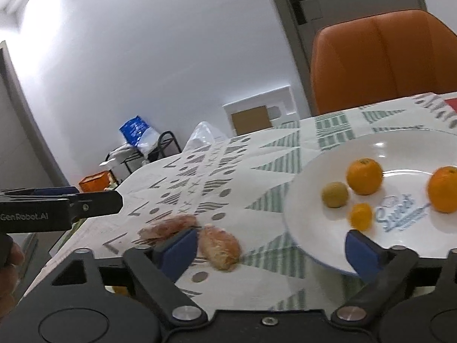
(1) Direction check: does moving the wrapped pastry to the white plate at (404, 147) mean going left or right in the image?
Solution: right
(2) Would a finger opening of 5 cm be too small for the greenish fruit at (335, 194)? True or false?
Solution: false
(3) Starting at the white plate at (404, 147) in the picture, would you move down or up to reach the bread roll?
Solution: down
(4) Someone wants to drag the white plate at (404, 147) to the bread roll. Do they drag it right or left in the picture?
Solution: left
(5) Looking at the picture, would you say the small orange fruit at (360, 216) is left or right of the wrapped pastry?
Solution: right
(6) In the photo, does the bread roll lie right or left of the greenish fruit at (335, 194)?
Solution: left
